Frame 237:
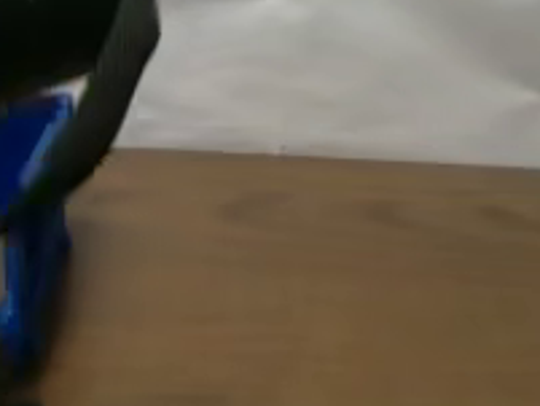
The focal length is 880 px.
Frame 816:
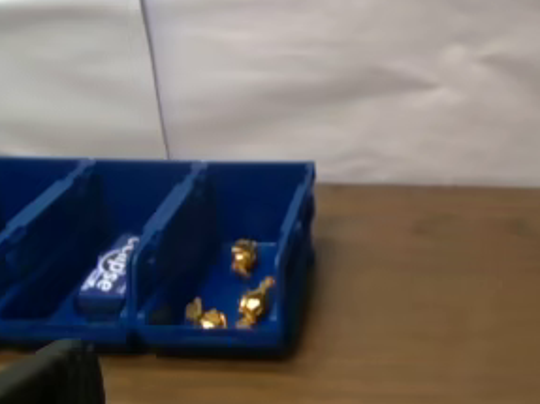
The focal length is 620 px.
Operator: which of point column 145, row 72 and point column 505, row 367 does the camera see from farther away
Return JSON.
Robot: {"answer": "point column 145, row 72"}
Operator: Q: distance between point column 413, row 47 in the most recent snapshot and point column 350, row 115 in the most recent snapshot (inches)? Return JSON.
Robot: {"answer_in": 3.7}
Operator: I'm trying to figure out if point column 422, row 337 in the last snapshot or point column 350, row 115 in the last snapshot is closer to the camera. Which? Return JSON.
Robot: {"answer": "point column 422, row 337 in the last snapshot"}
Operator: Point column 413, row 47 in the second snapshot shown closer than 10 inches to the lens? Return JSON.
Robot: {"answer": false}
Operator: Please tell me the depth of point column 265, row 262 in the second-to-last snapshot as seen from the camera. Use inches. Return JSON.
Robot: {"answer_in": 19.3}
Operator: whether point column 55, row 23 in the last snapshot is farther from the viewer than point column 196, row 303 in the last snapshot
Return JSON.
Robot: {"answer": true}
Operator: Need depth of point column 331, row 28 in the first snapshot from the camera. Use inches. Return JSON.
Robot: {"answer_in": 22.7}
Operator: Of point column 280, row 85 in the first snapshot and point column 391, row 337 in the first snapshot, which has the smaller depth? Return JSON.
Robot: {"answer": "point column 391, row 337 in the first snapshot"}
